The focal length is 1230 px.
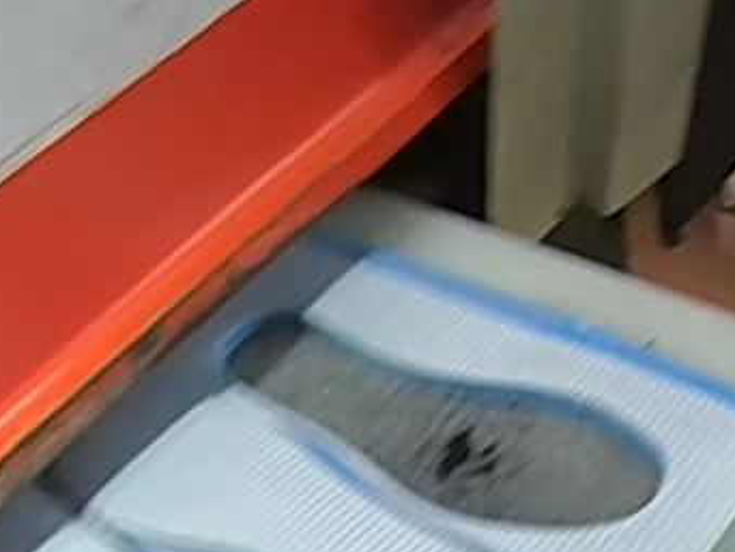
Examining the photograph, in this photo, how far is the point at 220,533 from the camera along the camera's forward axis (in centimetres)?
61.1

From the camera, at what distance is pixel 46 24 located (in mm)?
574

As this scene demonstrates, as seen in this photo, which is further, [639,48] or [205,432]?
[639,48]

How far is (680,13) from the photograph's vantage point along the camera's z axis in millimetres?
808

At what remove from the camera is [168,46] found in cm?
62.4

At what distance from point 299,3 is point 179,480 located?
264 mm

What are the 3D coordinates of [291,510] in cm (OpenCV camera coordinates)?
(-3.9, 11.9, 61.7)

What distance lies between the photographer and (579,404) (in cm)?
63.4

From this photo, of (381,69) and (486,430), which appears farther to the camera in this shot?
(381,69)

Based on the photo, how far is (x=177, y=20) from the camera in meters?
0.623

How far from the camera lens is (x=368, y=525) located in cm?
60.1

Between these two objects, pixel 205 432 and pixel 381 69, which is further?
pixel 381 69

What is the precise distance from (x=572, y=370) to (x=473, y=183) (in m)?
0.192

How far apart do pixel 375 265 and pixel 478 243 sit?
0.071 meters

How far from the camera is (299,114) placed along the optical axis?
2.296 feet

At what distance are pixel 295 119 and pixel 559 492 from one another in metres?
0.254

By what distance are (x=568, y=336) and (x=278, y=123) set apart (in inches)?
7.75

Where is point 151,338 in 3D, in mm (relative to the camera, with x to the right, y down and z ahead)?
(-110, 33, 639)

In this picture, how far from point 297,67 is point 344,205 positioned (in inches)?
5.07

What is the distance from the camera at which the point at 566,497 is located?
60.8 cm

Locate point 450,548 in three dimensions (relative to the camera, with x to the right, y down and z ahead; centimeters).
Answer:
(4.0, 13.1, 57.8)
